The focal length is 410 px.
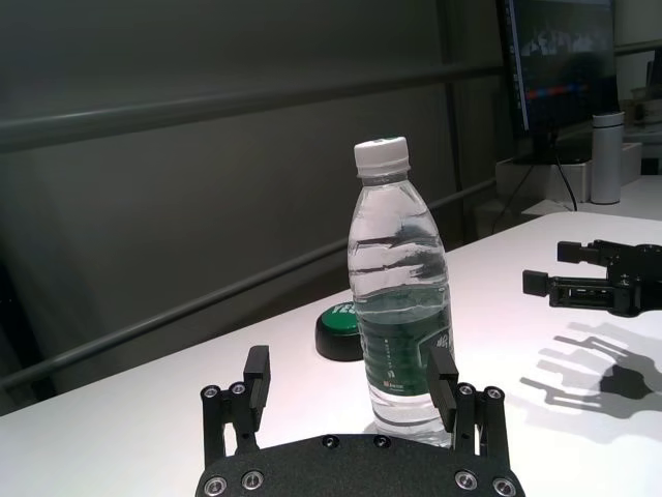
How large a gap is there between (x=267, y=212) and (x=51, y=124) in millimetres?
481

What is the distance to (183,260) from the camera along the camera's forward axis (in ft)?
2.902

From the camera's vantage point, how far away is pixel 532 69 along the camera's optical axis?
0.942m

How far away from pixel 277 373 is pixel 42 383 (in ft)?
2.036

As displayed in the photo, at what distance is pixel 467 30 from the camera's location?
1.250 meters

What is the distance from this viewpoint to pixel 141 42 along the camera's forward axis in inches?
29.09

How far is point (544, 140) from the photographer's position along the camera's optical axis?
3.681 ft

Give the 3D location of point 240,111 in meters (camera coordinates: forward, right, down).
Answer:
(0.807, -0.174, -0.272)

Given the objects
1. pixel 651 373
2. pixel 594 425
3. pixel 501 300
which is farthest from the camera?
pixel 501 300

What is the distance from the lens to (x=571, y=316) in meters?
0.429

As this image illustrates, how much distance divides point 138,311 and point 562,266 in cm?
78.7

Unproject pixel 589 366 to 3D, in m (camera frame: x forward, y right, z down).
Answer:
(0.351, 0.228, 0.103)

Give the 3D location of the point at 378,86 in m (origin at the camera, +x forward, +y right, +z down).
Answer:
(1.054, 0.131, -0.421)

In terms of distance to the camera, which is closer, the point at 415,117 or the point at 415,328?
the point at 415,328

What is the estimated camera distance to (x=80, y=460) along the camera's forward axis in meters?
0.349

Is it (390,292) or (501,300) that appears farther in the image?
(501,300)

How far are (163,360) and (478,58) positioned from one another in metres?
1.300

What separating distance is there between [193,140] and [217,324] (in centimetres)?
41.9

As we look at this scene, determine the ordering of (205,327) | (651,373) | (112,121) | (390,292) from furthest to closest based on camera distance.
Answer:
(205,327) → (112,121) → (651,373) → (390,292)

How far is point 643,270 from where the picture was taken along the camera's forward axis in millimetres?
276

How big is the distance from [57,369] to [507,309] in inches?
27.73

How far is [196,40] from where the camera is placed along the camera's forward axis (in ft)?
2.600

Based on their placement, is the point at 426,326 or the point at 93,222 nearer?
the point at 426,326
